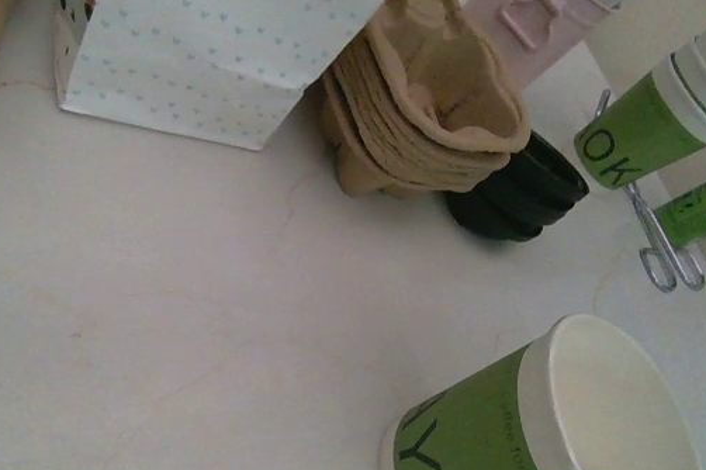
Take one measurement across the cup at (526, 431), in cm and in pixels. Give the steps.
Physical span: about 12.8 cm
Edge pixels: (380, 461), (674, 402)
Span in the image = sqrt((674 - 380)^2 + (461 - 402)^2) = 300 px
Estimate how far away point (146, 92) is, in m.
0.27
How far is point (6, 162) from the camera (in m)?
0.24
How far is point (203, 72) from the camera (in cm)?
25.8
